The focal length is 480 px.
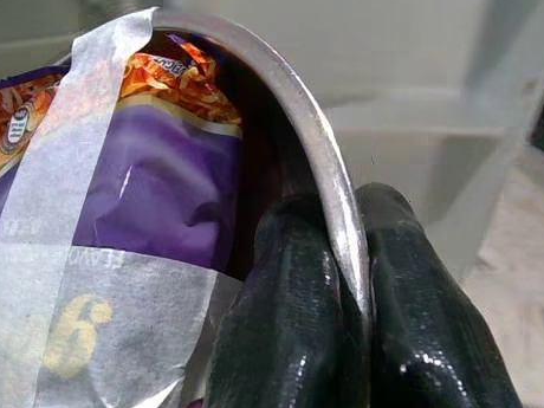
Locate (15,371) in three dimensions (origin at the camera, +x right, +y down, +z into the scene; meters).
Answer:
(-0.051, 0.033, 0.100)

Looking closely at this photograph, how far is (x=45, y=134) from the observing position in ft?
0.399

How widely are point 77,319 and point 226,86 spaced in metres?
0.063

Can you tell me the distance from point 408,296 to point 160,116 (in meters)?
0.070

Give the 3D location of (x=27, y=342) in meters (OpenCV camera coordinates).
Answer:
(-0.049, 0.028, 0.101)

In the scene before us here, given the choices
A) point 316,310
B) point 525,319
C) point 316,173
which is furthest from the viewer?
point 525,319

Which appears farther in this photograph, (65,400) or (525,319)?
(525,319)

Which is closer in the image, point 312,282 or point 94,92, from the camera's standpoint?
point 312,282

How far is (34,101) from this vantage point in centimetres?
14.2

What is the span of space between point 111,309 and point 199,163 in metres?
0.036

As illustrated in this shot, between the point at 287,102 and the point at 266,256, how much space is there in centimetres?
3.3

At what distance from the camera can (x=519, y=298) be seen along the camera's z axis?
3.552ft

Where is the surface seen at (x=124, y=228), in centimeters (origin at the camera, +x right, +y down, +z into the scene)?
(-3.0, 0.5, 10.0)

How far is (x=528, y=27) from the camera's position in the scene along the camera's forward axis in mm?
513

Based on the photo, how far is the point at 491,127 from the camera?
23.15 inches

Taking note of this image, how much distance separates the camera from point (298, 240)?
7.2 cm

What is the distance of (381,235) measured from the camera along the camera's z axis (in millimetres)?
73

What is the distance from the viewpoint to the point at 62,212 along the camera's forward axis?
0.354 feet

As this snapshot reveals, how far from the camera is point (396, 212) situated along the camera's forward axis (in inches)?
3.20

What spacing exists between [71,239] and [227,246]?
3.3 cm

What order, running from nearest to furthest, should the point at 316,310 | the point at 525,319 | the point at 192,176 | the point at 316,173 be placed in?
the point at 316,310 < the point at 316,173 < the point at 192,176 < the point at 525,319

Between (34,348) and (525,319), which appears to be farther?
(525,319)
